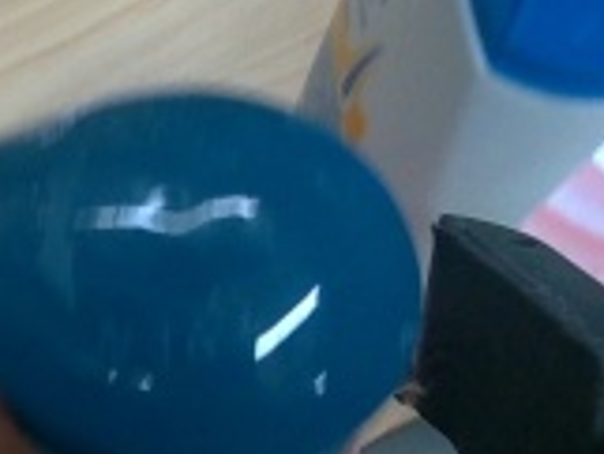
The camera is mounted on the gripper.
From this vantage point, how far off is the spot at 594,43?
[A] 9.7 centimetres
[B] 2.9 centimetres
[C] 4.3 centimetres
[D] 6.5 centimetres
A
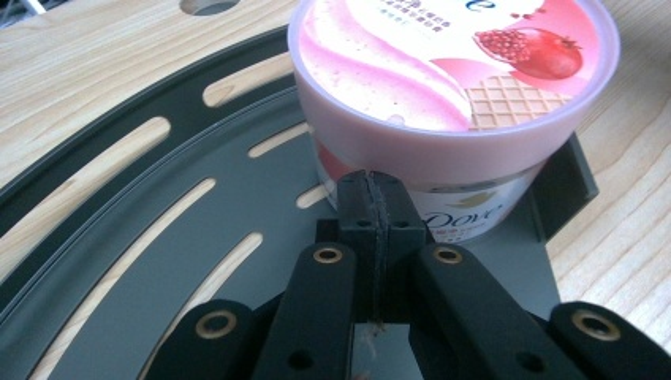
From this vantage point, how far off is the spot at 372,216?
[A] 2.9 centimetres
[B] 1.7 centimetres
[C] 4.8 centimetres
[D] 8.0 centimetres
D
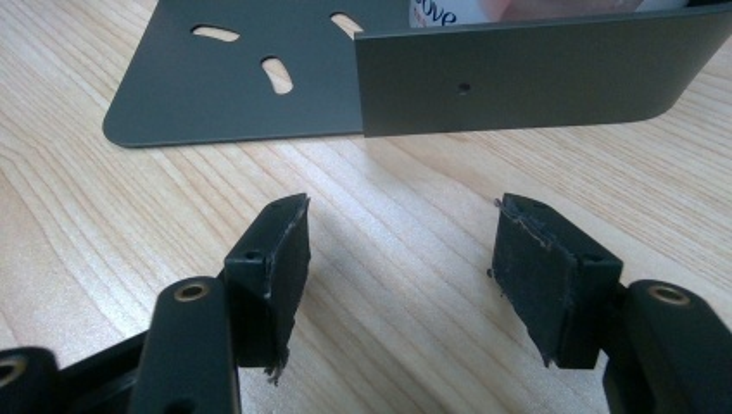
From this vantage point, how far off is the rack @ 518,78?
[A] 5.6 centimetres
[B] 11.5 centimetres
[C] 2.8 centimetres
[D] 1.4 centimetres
B
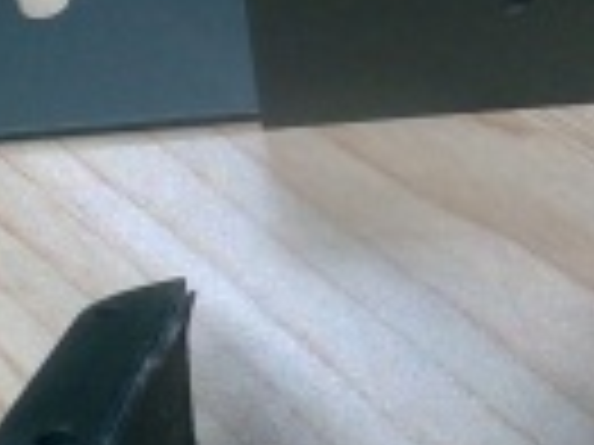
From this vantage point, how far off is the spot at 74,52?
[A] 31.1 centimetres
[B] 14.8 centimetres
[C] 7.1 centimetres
B
